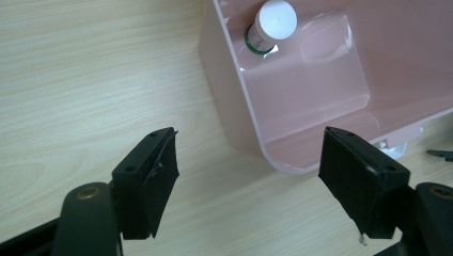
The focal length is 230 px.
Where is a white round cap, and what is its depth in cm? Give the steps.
Position in the image: (276, 21)
Edges: (255, 21), (296, 21)
Span in the image = 296 - 255 = 41 px
Physical span: about 4.1 cm
Distance = focal length * physical span / span in the image = 230 * 4.1 / 41 = 23.0 cm
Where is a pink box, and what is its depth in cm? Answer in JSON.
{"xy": [356, 77], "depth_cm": 30.8}
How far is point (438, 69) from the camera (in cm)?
22.8
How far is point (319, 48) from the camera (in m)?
0.297
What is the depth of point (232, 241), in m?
0.273
